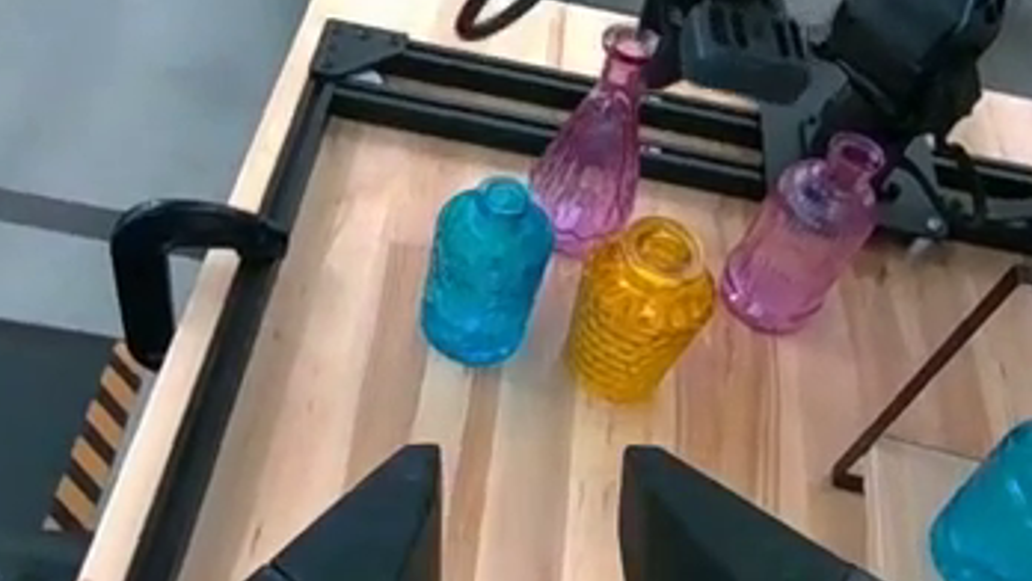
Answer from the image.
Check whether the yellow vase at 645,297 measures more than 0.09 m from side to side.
No.
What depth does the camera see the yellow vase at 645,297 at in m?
0.491 m.
